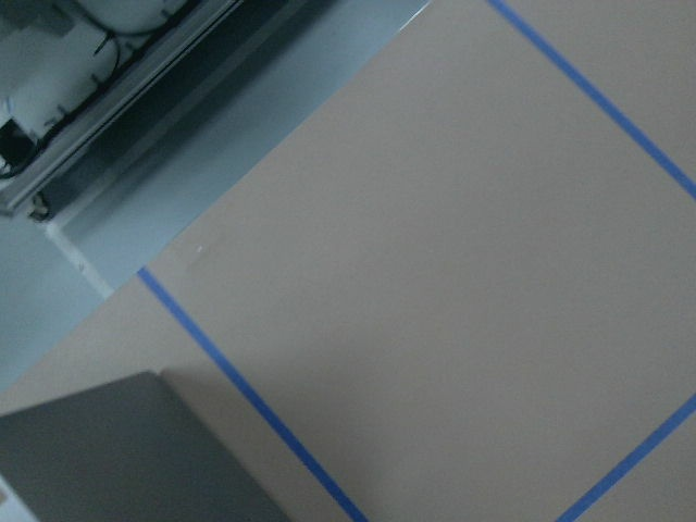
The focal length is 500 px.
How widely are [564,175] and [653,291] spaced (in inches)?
4.70

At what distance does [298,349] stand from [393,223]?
0.134 m

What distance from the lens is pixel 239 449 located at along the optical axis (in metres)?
0.427

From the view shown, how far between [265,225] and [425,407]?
8.07 inches

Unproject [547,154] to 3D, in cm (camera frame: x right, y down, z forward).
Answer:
(16.6, -9.0, 42.1)

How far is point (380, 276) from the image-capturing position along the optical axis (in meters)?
0.428

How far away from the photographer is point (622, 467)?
41.3 cm

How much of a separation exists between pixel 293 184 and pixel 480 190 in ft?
0.520

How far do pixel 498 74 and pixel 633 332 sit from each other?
0.792 feet

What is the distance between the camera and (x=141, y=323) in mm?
435

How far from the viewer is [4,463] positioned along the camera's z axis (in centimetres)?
22.4

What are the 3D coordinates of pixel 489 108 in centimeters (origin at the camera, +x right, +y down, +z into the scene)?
(11.9, -13.0, 42.5)

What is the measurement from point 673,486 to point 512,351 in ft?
0.556

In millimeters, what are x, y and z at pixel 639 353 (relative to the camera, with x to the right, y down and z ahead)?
(240, 75, 413)

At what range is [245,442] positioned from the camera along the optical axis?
1.404 ft

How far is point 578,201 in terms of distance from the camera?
1.374 feet

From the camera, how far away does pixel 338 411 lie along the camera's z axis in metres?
0.426

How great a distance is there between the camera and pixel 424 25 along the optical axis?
0.430 meters
